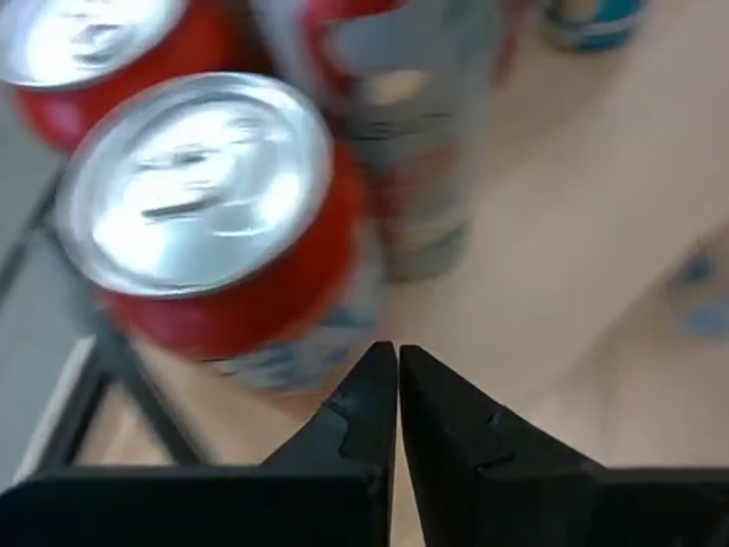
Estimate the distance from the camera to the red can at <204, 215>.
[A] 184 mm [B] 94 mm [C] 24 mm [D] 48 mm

[B] 94 mm

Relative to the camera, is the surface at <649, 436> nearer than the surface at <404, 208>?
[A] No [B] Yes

[A] No

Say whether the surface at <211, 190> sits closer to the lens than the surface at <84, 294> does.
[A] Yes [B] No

[A] Yes

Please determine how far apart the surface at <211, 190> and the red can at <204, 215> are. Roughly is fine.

5 mm.

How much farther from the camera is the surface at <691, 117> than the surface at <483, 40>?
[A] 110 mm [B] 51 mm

[A] 110 mm

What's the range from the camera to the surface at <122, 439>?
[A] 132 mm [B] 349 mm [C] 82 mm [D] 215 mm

[B] 349 mm

